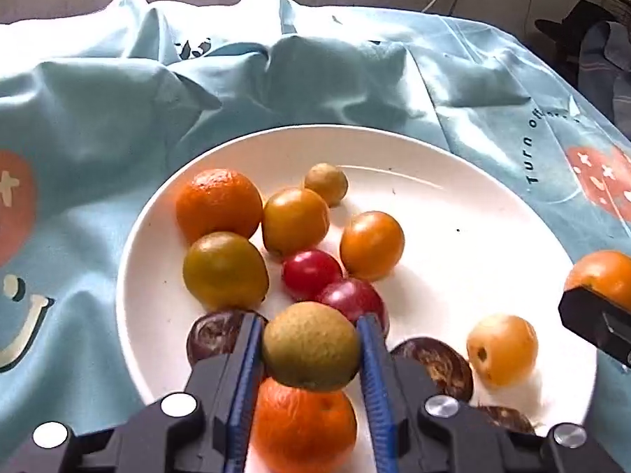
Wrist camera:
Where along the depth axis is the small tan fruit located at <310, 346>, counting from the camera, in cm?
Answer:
about 11 cm
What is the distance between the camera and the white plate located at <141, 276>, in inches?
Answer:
about 8 in
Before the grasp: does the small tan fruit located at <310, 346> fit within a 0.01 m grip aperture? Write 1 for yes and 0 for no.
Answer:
0
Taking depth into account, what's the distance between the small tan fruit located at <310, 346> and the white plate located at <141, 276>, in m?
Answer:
about 0.12 m
